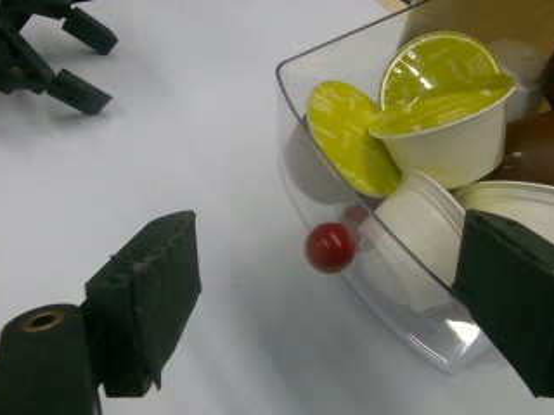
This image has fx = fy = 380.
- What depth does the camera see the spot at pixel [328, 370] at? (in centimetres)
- approximately 21.9 centimetres
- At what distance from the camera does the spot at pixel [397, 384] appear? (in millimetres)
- approximately 219 millimetres
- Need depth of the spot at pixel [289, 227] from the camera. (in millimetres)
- approximately 272 millimetres
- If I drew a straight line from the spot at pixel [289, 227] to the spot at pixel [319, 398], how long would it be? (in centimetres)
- approximately 11.3 centimetres
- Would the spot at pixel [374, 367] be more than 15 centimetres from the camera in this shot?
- yep
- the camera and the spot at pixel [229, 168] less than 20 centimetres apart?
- nope
